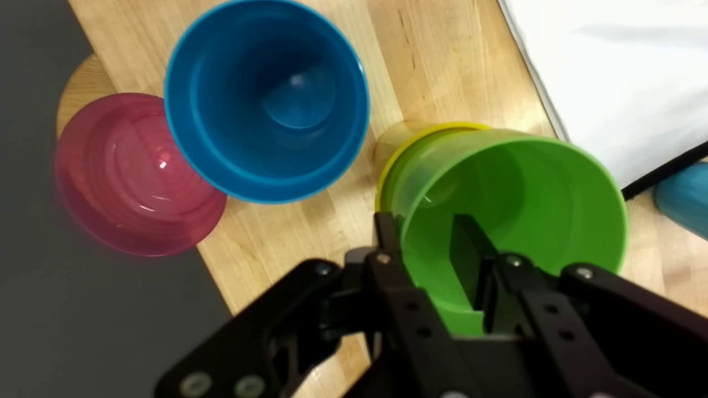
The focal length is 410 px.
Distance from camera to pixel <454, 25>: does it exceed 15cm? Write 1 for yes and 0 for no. 1
